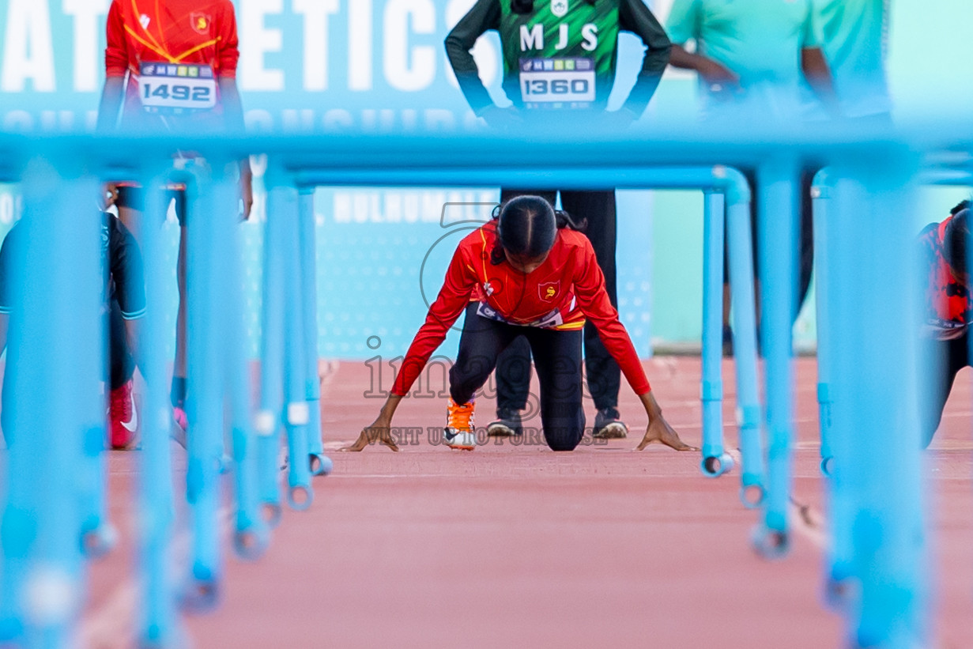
Input: Give me the range from the camera to the black athletic leggings at column 547, row 364. Answer in a sentence.
Output: The range from the camera to the black athletic leggings at column 547, row 364 is 11.7 ft.
Input: distance camera the athlete in red shirt at column 531, row 307
Answer in a sentence.
Output: From the viewpoint of this photo, the athlete in red shirt at column 531, row 307 is 11.2 ft away.
Input: distance from camera to the pink sneaker at column 122, row 417? Answer in a sentence.
Output: From the lens, the pink sneaker at column 122, row 417 is about 11.3 ft away.
Input: Between the athlete in red shirt at column 531, row 307 and the black athletic leggings at column 547, row 364, how far is it? Answer in a sentence.
Output: Measured in 3D, the distance from the black athletic leggings at column 547, row 364 to the athlete in red shirt at column 531, row 307 is 0.6 ft.
Input: From the camera's point of view, is the spot at pixel column 910, row 526 more than 16 ft away? Answer yes or no.
Output: no
Input: Need the farther of the spot at pixel column 52, row 334 and the spot at pixel column 125, row 263 from the camera. Answer in a sentence.
Output: Between the spot at pixel column 52, row 334 and the spot at pixel column 125, row 263, the one lying at greater depth is the spot at pixel column 125, row 263.
